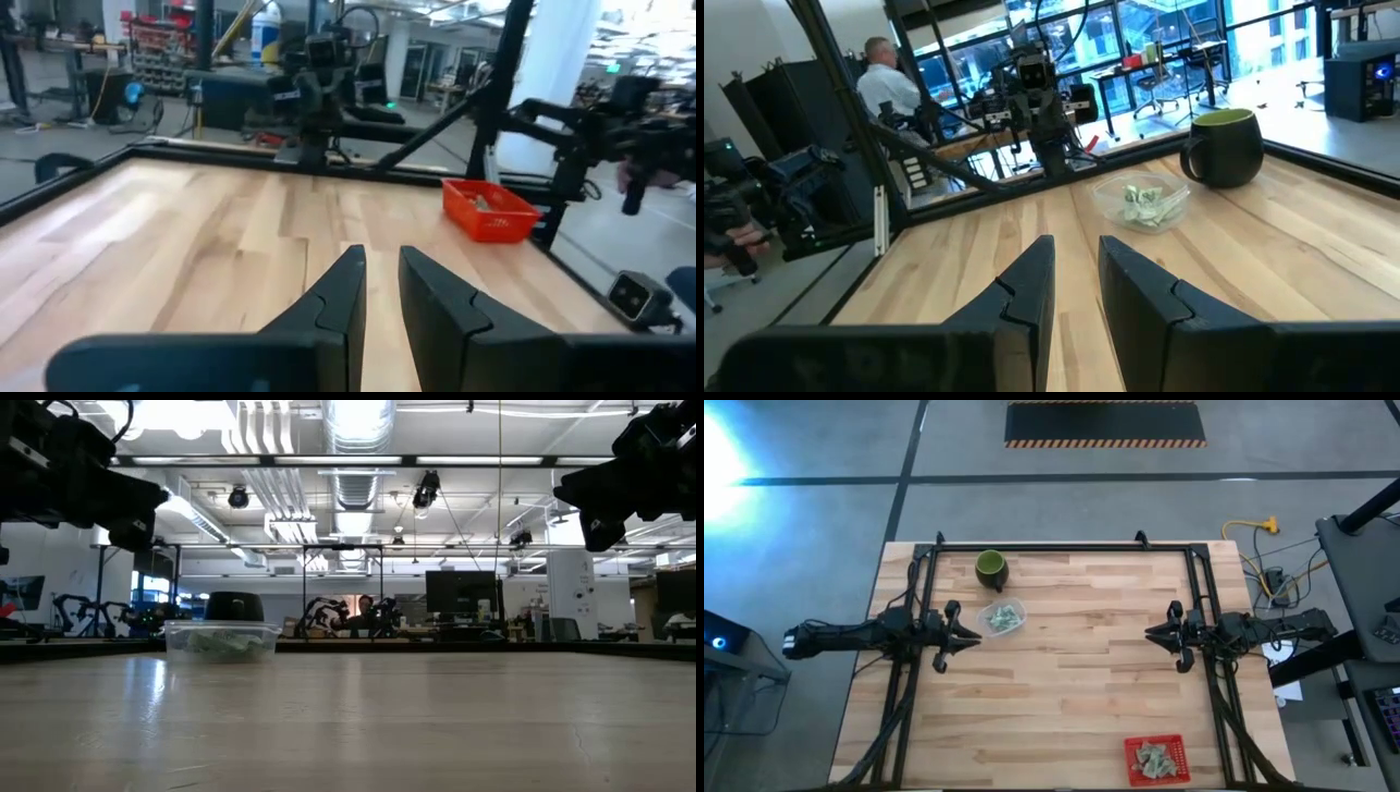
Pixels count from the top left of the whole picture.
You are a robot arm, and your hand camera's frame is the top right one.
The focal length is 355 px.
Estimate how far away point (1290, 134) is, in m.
3.138
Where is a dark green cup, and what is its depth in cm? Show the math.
Position in the image: (1226, 146)
Edge pixels: (1181, 152), (1263, 146)
Size in the image = sqrt((1263 - 1181)**2 + (152 - 146)**2) = 82 px
Real size ~ 11.9 cm
Depth = focal length * real size / size in the image = 355 * 11.9 / 82 = 51.5 cm
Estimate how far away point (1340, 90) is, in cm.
309.0
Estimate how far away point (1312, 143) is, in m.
2.799
